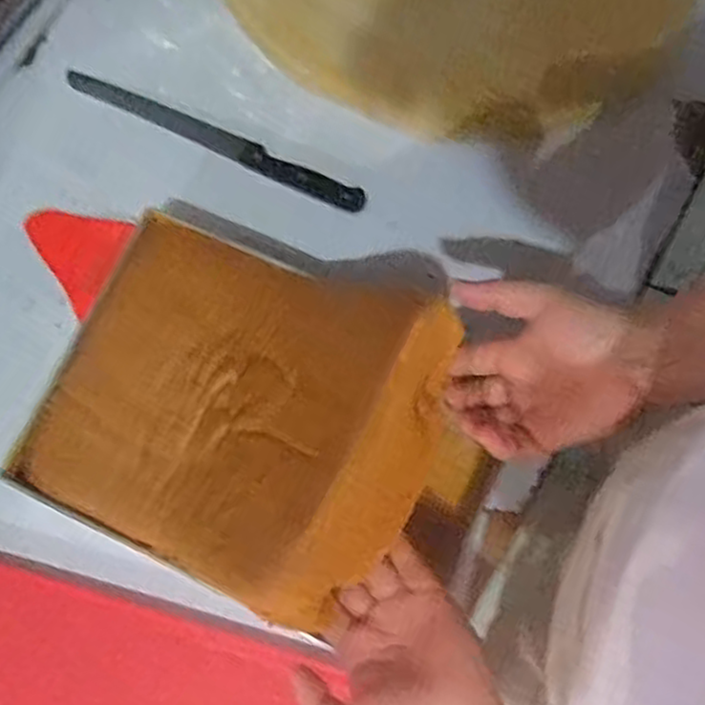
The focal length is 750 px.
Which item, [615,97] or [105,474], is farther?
[615,97]

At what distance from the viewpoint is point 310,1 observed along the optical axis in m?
0.70

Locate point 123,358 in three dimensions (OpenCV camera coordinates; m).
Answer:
(-0.174, 0.005, 0.571)

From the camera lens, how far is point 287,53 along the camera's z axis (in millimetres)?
693

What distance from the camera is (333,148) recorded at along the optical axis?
70.4 centimetres

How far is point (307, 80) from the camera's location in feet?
2.30

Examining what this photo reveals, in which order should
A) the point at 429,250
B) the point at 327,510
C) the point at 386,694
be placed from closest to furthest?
the point at 386,694 < the point at 327,510 < the point at 429,250

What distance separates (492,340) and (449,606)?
17.6 cm

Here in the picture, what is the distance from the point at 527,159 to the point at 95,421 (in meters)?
0.45

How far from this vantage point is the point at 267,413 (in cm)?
51.3

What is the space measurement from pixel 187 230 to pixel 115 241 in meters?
0.12

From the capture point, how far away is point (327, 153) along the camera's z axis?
2.312 ft

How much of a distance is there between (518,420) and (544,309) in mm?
81

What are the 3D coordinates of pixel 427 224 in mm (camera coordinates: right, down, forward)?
(69, -119, 692)

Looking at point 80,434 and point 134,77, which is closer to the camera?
point 80,434

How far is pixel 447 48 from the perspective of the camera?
2.261 ft

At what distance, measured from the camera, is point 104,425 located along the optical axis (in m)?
0.56

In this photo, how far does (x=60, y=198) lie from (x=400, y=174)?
315 millimetres

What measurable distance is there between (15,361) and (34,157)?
0.643ft

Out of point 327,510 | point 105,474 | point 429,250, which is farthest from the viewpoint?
point 429,250

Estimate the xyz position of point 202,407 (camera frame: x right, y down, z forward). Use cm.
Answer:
(-11.0, 4.0, 54.9)

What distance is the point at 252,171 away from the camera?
2.270 feet
